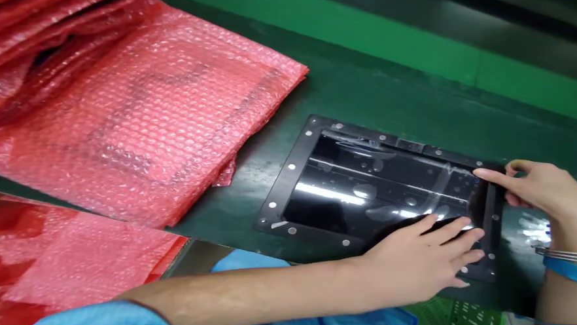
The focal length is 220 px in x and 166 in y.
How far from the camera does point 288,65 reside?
270 millimetres

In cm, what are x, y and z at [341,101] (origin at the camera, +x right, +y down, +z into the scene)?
(7.5, -11.4, 30.3)

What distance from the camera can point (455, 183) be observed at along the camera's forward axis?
240 mm

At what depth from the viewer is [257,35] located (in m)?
0.334

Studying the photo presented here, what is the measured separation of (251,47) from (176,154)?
0.612 feet

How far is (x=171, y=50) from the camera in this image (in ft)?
0.937

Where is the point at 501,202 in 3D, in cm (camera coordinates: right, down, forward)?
(27.3, 6.8, 22.8)

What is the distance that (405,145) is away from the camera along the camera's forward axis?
26.7 centimetres

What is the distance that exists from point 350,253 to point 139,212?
0.707 feet

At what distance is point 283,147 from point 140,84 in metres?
0.174

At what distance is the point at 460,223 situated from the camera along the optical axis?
0.208m

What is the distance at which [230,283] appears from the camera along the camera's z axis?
206 millimetres

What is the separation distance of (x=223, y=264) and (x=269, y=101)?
1.169 feet

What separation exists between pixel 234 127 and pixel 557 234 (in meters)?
0.373

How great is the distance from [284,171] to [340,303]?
0.556ft

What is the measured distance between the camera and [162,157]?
9.82 inches

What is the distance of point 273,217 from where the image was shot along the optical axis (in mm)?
240

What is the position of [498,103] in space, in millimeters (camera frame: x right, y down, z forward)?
(329, -125, 283)
